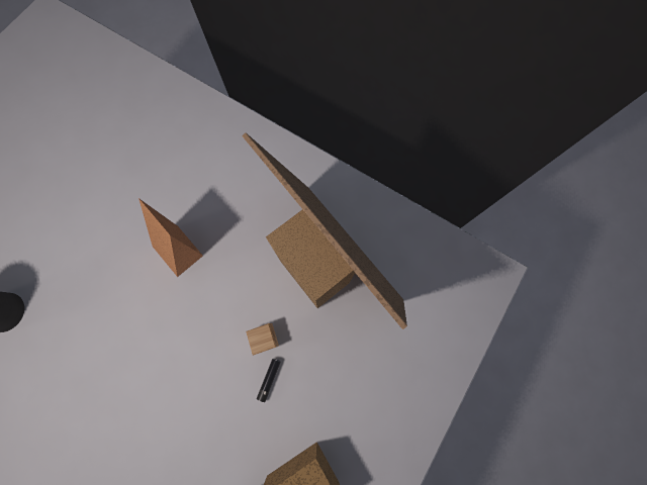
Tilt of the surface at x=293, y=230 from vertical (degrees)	90
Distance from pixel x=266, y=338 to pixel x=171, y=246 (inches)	5.3
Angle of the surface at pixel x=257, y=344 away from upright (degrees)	90
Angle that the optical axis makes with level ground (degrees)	76
